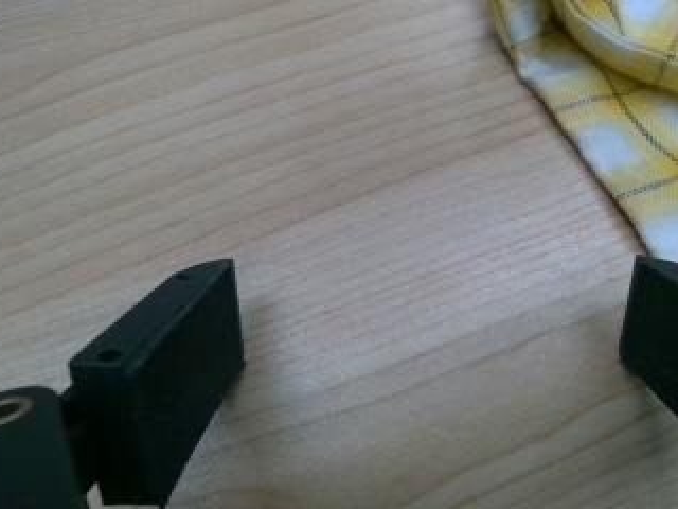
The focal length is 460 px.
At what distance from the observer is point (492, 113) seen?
12.3 centimetres

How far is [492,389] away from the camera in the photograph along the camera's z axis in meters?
0.10

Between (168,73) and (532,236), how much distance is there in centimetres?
11.2

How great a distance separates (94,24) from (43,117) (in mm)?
36

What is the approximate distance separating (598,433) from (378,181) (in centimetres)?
7.6

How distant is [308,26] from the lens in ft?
0.46

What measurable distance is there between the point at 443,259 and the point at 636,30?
87 mm

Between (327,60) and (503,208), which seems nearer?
(503,208)

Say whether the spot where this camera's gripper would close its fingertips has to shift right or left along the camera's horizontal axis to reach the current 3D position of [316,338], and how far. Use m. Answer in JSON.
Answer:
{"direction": "left", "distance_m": 0.026}

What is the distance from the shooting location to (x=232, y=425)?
0.322ft

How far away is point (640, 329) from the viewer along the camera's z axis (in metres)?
0.08

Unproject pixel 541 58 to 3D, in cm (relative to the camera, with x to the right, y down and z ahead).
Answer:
(5.8, -5.6, 12.5)

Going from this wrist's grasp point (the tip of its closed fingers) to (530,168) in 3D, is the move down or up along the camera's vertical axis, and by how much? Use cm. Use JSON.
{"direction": "up", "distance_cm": 3.0}

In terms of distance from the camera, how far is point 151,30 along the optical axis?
0.15m

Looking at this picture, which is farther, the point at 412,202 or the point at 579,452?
the point at 412,202

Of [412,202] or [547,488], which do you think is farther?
[412,202]

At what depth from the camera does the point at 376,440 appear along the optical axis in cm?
9.4

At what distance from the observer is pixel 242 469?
0.10 m

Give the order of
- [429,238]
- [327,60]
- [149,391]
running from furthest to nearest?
[327,60], [429,238], [149,391]

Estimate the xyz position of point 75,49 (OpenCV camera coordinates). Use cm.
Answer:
(-7.9, -6.1, 14.6)

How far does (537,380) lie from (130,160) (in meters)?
0.12

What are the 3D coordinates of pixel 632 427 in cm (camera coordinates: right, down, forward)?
(6.1, 3.6, 8.9)

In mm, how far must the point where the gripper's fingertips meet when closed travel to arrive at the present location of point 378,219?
20

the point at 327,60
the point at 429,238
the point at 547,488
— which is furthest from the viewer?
the point at 327,60

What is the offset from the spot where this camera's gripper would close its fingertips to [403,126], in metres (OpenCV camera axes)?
(-0.003, -0.042, 0.012)

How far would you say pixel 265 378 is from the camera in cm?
10.1

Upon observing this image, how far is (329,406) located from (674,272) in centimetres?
7.0
